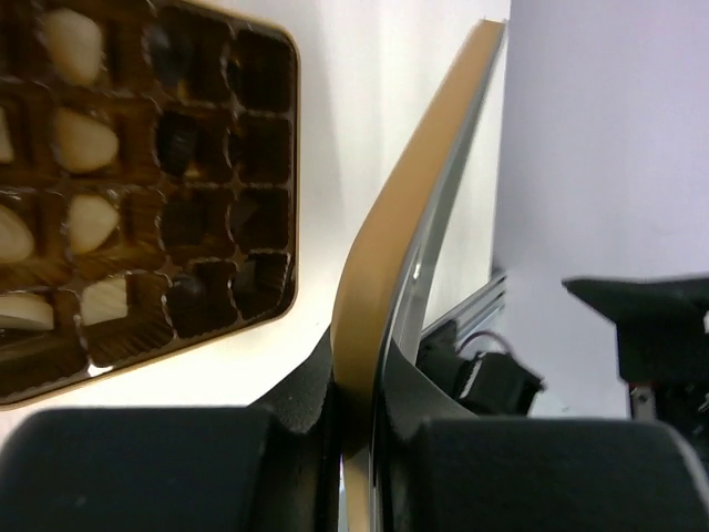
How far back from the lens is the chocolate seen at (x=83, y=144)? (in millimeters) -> 209 millimeters
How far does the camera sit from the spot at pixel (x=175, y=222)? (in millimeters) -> 239 millimeters
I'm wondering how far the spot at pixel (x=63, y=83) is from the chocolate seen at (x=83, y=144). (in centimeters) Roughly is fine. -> 3 centimeters
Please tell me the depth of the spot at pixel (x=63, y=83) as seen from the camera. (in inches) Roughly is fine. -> 8 inches
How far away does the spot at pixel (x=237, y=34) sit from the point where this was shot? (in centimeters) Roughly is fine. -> 23 centimeters
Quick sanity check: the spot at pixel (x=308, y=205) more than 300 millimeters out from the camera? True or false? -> true
